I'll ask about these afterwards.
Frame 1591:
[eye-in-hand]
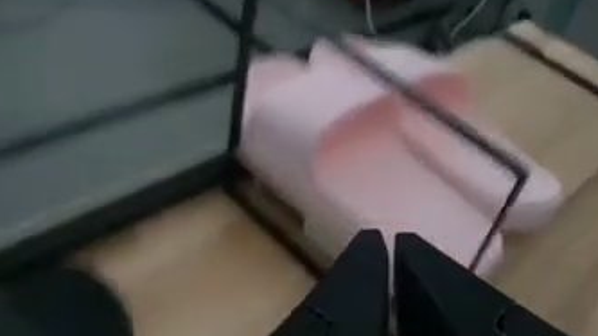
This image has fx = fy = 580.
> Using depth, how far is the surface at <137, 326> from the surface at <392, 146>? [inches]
9 in
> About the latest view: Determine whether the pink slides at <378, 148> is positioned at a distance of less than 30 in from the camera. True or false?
true
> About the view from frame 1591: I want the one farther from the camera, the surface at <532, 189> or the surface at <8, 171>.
the surface at <8, 171>
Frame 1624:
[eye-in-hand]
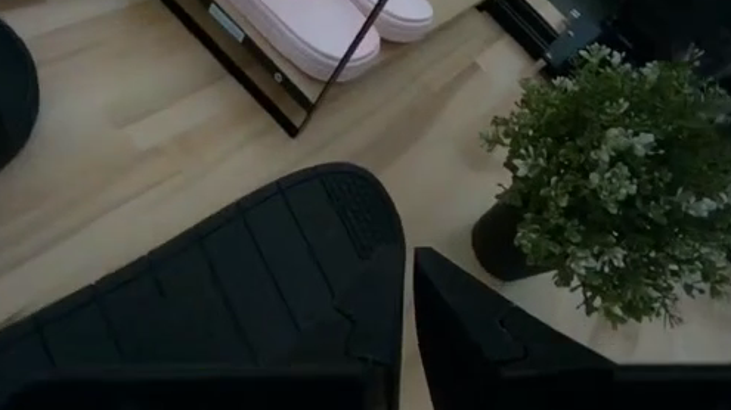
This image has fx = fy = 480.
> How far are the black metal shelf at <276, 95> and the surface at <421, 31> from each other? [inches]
6 in
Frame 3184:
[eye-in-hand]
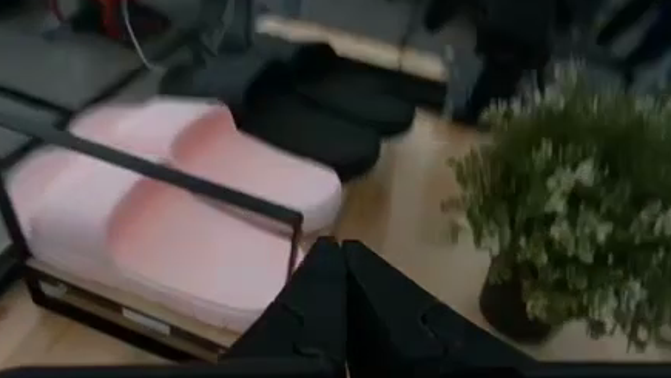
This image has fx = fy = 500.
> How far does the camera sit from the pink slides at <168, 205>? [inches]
15 in
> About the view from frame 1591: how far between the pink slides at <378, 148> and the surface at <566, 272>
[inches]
8 in
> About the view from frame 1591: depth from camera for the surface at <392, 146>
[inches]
17 in
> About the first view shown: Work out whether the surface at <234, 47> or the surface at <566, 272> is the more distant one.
the surface at <234, 47>
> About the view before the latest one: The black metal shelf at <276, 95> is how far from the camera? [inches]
15 in
